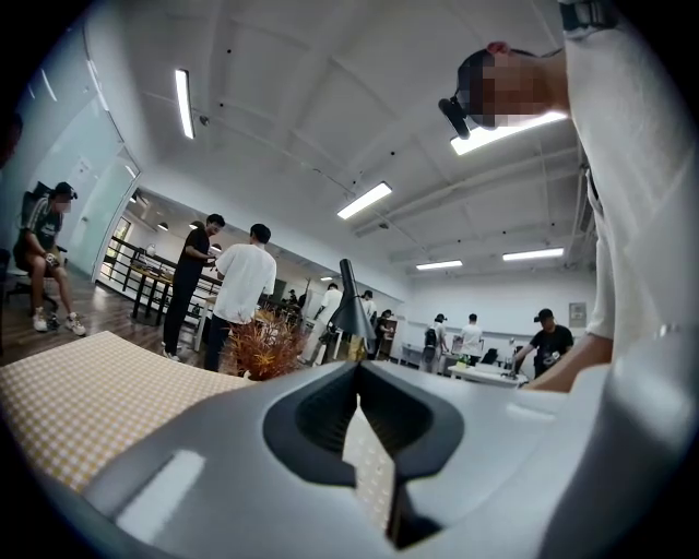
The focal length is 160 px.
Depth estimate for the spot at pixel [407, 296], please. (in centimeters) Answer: 544.5 centimeters
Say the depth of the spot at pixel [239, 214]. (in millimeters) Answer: 2885 millimeters
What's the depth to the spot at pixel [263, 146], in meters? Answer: 2.482 meters
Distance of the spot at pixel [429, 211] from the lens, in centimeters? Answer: 277.9 centimeters
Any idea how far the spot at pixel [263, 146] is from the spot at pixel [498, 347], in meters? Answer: 6.904 meters
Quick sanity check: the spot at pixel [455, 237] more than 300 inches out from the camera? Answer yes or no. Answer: No
